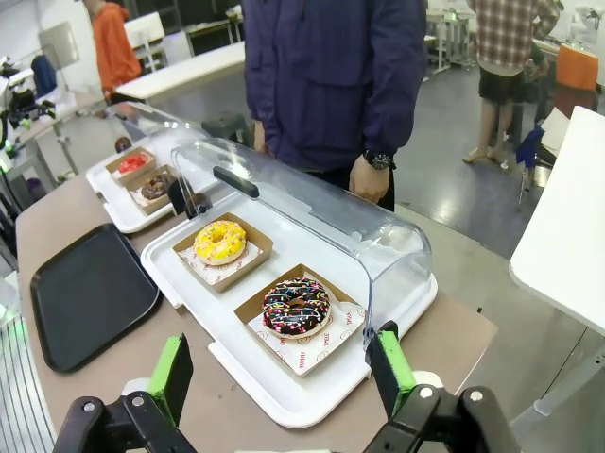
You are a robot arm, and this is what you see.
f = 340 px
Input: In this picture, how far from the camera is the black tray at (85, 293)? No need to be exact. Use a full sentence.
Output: In camera coordinates, the black tray at (85, 293) has a depth of 51 cm.
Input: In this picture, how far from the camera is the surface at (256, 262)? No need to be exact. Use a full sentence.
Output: In camera coordinates, the surface at (256, 262) has a depth of 48 cm.
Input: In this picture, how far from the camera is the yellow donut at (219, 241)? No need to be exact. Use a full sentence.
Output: In camera coordinates, the yellow donut at (219, 241) has a depth of 50 cm.
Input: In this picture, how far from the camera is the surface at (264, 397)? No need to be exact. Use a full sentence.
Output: In camera coordinates, the surface at (264, 397) has a depth of 33 cm.
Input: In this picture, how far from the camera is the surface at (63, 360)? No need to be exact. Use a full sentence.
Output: In camera coordinates, the surface at (63, 360) has a depth of 41 cm.
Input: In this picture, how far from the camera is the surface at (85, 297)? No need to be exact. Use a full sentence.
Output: In camera coordinates, the surface at (85, 297) has a depth of 50 cm.
